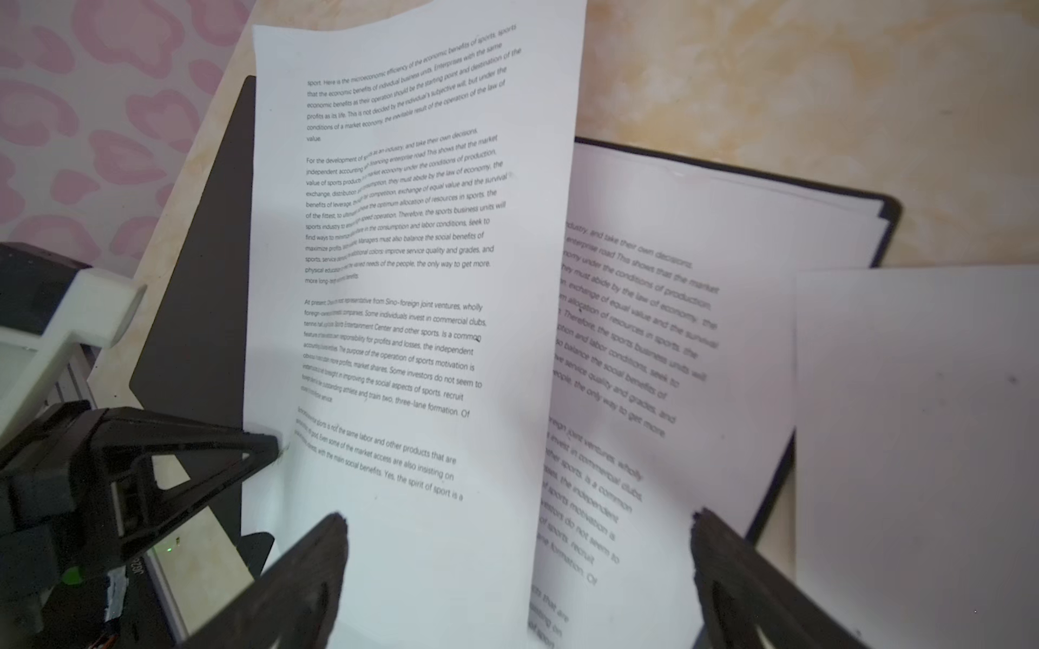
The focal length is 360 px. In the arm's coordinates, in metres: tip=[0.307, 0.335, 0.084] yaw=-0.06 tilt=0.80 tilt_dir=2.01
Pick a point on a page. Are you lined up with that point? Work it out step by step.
Page: at (416, 113)
Spot straight below the gripper: (586, 483)
Offset right in the picture ≈ -0.080 m
Offset up in the picture ≈ 0.184 m
Picture right, in the arm's axes = (cos(yaw), sin(yaw)) = (cos(-0.06), sin(-0.06)) = (0.998, -0.060)
Picture up, in the arm's axes = (-sin(yaw), cos(yaw)) = (0.060, 0.998)
Move = offset right × picture right + offset up × picture up = -0.080 × (0.998, -0.060) + 0.184 × (0.060, 0.998) = (-0.069, 0.188) m
Target = tip + move = (0.307, 0.335) + (-0.069, 0.188) = (0.238, 0.523) m
Distance to move = √((-0.069)² + 0.188²) = 0.200 m
Lined up (within 0.02 m)? 0.200 ≥ 0.02, so no
